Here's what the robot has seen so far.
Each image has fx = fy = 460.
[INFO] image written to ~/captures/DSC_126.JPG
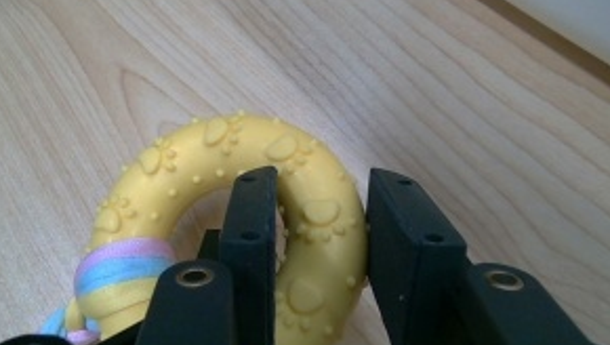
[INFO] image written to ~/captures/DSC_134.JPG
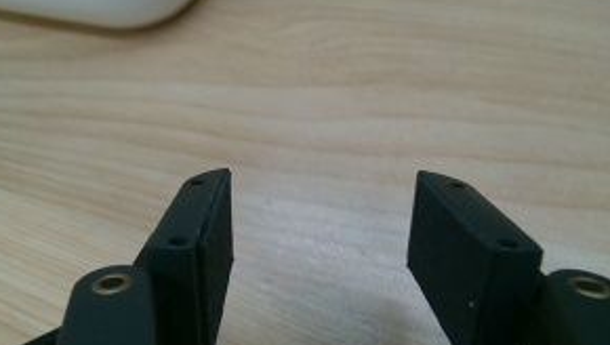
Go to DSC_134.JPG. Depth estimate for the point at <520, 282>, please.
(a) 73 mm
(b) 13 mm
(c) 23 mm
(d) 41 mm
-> a
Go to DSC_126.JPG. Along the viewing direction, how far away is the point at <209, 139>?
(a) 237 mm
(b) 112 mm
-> b
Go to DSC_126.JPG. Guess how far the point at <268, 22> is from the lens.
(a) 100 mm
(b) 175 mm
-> b
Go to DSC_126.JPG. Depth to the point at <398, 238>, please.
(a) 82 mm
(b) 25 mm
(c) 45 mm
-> a
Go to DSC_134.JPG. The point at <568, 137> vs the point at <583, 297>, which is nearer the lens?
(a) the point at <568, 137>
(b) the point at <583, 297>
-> b
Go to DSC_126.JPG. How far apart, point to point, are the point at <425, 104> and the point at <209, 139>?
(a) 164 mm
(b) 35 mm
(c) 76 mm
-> c
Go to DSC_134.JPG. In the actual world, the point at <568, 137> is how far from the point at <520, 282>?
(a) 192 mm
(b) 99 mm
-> b
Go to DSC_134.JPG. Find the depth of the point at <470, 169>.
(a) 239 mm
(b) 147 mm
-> b
